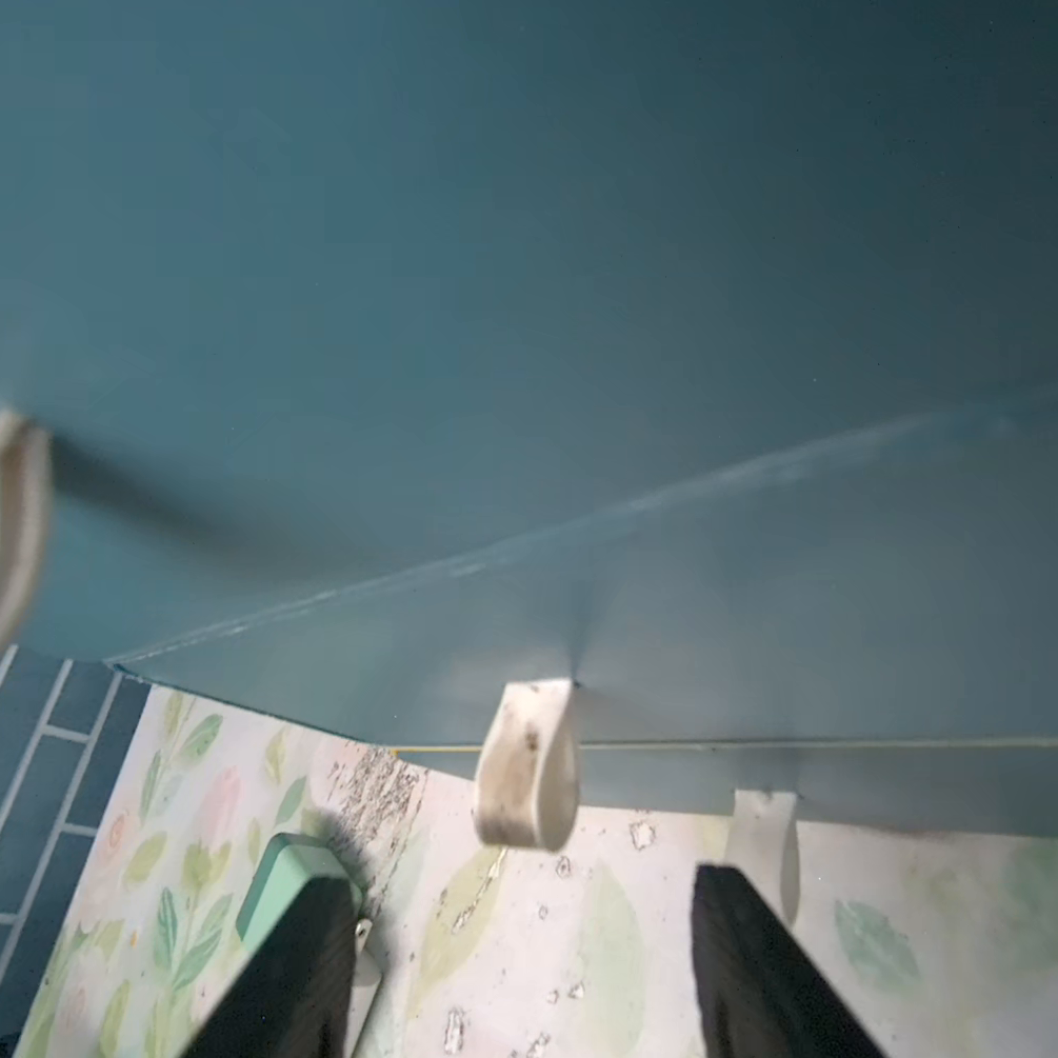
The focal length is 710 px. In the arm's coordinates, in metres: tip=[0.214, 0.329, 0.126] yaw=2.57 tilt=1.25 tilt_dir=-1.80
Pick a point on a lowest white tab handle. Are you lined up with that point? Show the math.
Lowest white tab handle: at (524, 789)
Going straight down, the gripper lands at: (861, 963)
Error right in the picture ≈ 0.004 m
Error up in the picture ≈ 0.012 m
Picture right, in the arm's axes = (cos(yaw), sin(yaw)) = (cos(2.57), sin(2.57)) = (-0.841, 0.541)
Picture up, in the arm's axes = (-sin(yaw), cos(yaw)) = (-0.541, -0.841)
Move = error right × picture right + error up × picture up = 0.004 × (-0.841, 0.541) + 0.012 × (-0.541, -0.841) = (-0.010, -0.008) m
New position = tip + move = (0.214, 0.329) + (-0.010, -0.008) = (0.204, 0.321) m
Distance to move = √((-0.010)² + (-0.008)²) = 0.013 m
Lined up (within 0.02 m)? 0.013 < 0.02, so yes
